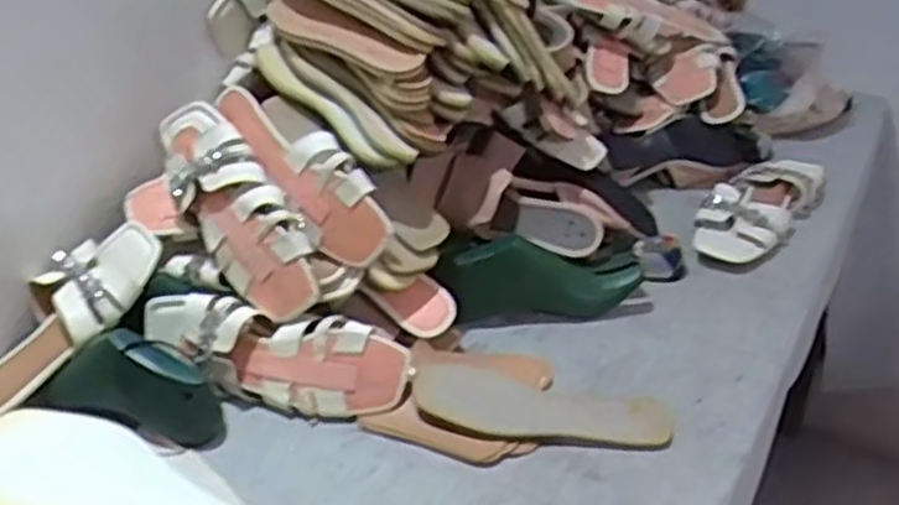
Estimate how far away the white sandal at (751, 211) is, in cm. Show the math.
Edges: (692, 245), (824, 174)
Actual size ≈ 19.1 cm
Size in the image = sqrt((824 - 692)^2 + (245 - 174)^2) = 150 px
Focal length ≈ 890 px
Distance = focal length * actual size / size in the image = 890 * 19.1 / 150 = 113.3 cm
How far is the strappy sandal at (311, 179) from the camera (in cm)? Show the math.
Edges: (235, 86), (366, 268)
Actual size ≈ 23.1 cm
Size in the image = sqrt((366 - 235)^2 + (268 - 86)^2) = 224 px
Distance = focal length * actual size / size in the image = 890 * 23.1 / 224 = 91.8 cm
